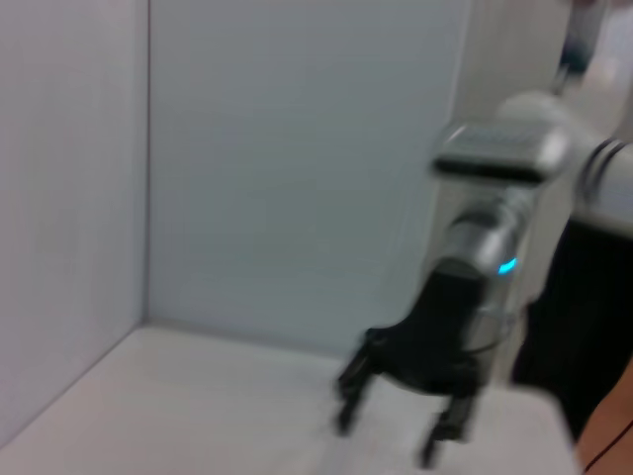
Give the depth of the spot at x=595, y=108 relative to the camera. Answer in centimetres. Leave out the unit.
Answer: 157.0
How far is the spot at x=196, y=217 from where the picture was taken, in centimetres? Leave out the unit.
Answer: 80.4
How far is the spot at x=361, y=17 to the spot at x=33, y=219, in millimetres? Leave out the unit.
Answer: 412
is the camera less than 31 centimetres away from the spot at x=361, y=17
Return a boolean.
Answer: false
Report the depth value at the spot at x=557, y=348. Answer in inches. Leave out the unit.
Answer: 45.6
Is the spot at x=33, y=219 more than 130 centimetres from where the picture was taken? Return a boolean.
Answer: false
